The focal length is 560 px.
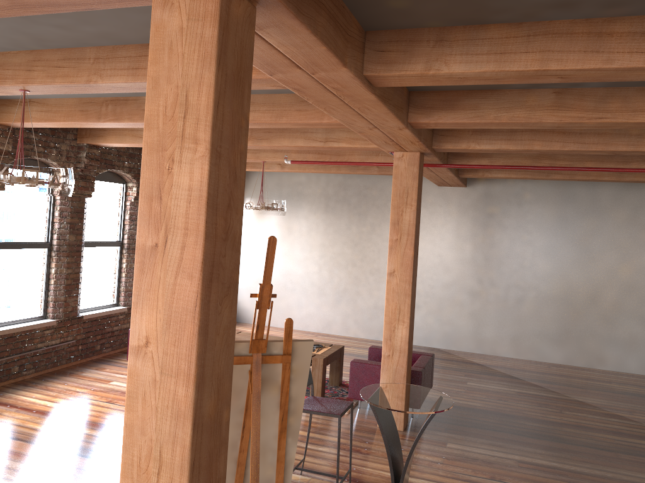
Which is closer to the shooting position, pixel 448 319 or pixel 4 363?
pixel 4 363

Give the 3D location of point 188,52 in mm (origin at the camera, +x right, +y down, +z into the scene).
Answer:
(-487, -595, 2031)

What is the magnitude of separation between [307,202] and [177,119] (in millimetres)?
9539

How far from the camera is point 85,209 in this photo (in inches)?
317

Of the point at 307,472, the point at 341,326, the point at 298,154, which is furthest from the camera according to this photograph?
the point at 341,326

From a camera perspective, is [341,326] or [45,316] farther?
[341,326]

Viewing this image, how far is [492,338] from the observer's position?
33.7ft

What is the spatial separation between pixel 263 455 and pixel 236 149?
1.94 metres

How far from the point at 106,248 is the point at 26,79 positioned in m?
4.89

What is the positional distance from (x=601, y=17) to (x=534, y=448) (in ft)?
15.2

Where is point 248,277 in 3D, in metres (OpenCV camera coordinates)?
(-1.59, 1.33, 11.96)

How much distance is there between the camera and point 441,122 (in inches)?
183

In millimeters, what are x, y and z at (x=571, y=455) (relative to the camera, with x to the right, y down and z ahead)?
(2566, 2469, 5748)

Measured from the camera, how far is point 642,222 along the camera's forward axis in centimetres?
956

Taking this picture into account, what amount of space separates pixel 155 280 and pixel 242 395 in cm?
127

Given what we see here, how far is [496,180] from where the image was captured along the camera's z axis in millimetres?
10366

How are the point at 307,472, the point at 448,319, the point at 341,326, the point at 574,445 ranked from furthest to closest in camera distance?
the point at 341,326 > the point at 448,319 > the point at 574,445 > the point at 307,472

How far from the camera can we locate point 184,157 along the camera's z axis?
202cm

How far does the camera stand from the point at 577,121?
4293 mm

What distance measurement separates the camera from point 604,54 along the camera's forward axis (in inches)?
115

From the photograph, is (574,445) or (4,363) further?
(4,363)

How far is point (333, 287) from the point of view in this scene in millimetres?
11327

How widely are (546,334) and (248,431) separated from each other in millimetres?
8219
